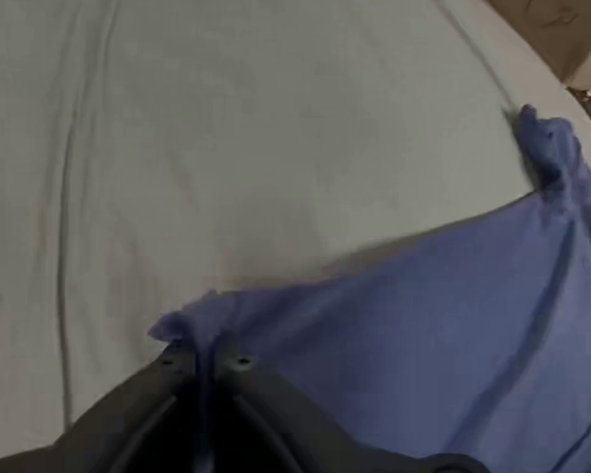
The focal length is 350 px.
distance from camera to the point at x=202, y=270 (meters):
0.184
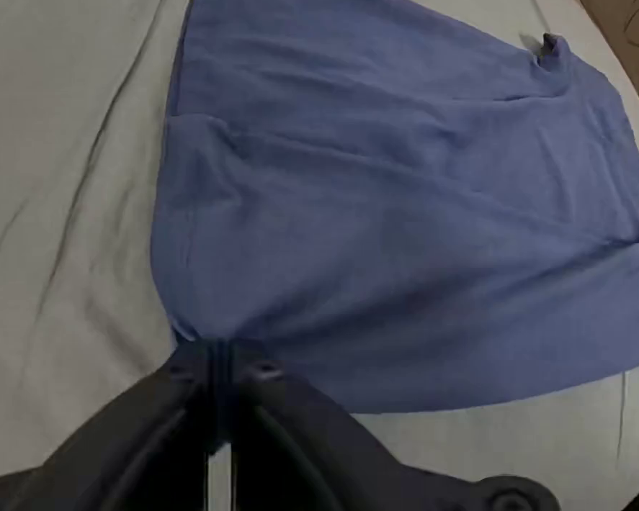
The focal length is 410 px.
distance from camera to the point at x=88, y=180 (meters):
0.184
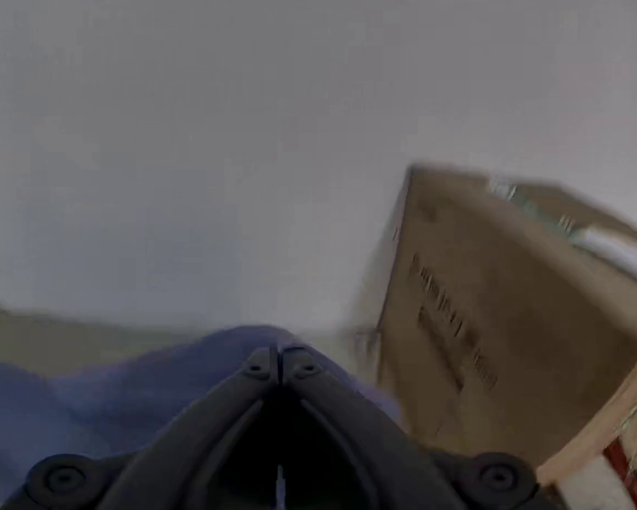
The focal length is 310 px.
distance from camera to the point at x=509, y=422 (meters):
0.359
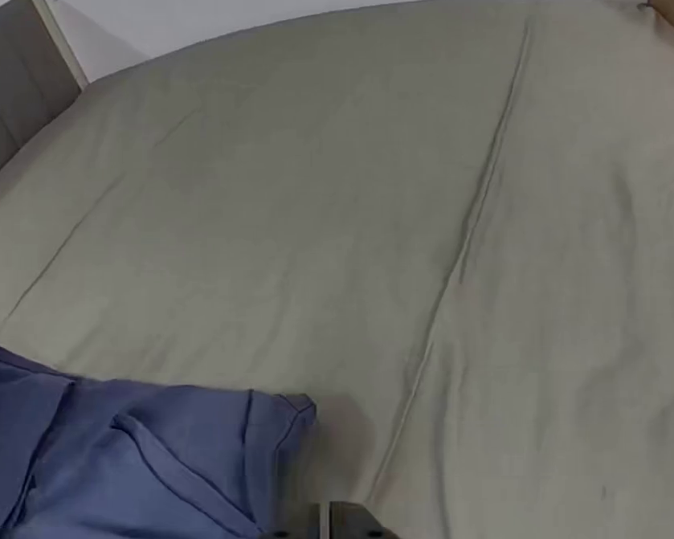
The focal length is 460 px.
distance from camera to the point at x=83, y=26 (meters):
1.072
